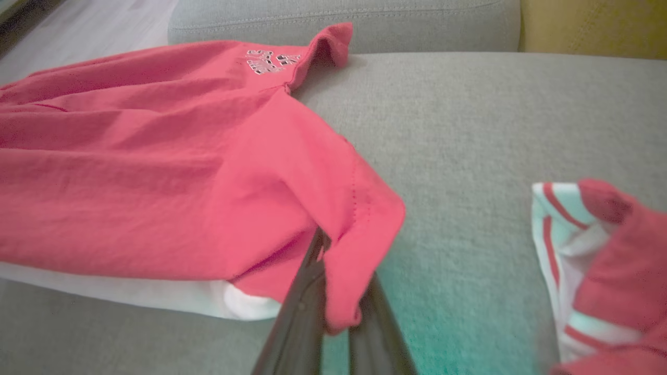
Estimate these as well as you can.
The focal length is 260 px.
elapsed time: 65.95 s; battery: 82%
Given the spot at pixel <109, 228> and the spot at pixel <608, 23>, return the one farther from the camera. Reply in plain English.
Ranking the spot at pixel <109, 228> and the spot at pixel <608, 23> by depth, the farther comes out as the spot at pixel <608, 23>.
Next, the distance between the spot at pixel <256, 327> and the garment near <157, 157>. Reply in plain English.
The segment joining the spot at pixel <256, 327> and the garment near <157, 157> has a length of 12.2 centimeters.
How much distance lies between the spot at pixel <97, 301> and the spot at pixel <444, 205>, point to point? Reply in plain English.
The spot at pixel <97, 301> and the spot at pixel <444, 205> are 20.2 centimeters apart.
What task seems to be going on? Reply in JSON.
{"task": "handling or folding clothes"}
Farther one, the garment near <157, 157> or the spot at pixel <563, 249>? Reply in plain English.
When the garment near <157, 157> and the spot at pixel <563, 249> are compared by camera distance, the farther is the garment near <157, 157>.
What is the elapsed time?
The elapsed time is 65.95 s.
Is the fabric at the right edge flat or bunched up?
It is bunched up.
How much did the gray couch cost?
The photo doesn't show what it cost, so I can't tell.
